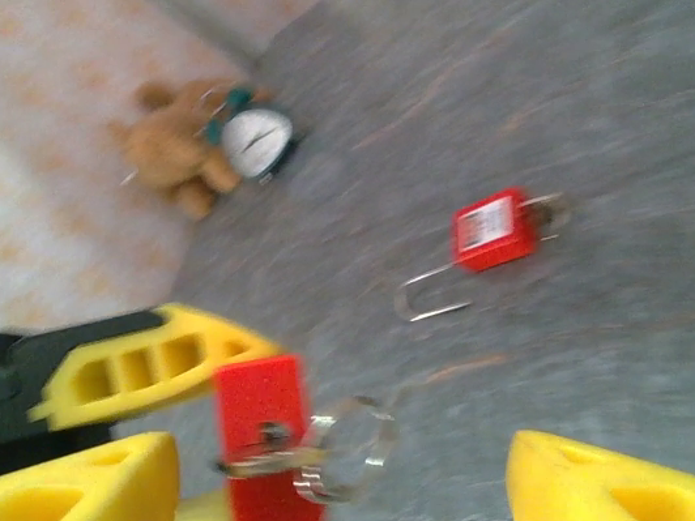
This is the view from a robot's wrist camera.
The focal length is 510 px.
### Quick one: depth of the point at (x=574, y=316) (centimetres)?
26.7 centimetres

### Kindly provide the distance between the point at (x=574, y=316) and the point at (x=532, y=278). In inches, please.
1.4 inches

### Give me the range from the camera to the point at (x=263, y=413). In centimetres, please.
11.3 centimetres

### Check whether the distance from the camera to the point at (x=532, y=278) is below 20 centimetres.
no

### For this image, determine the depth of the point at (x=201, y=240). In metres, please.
0.728 metres

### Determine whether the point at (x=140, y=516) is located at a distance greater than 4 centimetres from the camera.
yes

